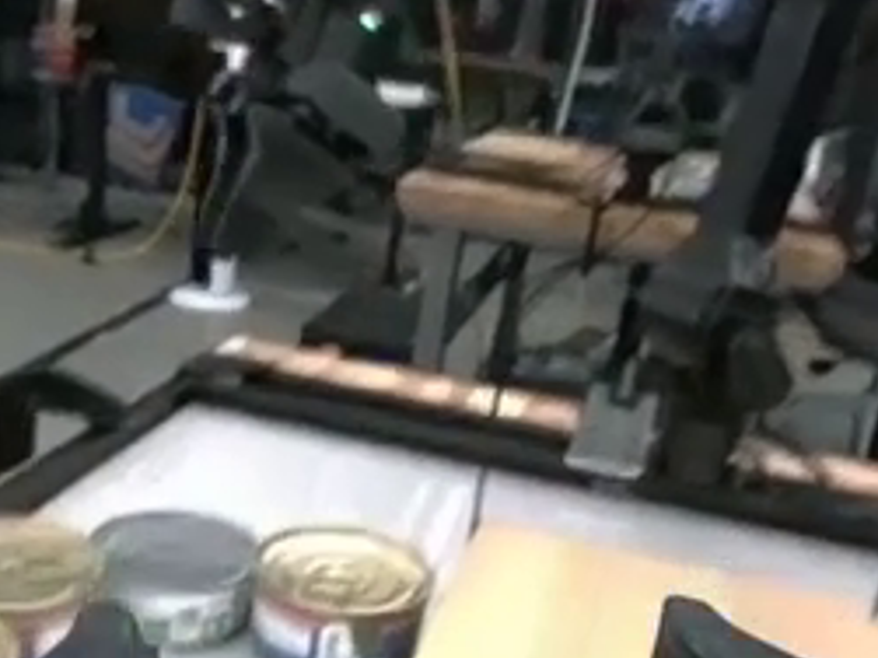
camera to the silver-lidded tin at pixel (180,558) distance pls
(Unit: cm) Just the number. 57.9
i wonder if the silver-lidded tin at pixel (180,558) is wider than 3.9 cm yes
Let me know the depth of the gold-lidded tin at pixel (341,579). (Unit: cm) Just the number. 54.4
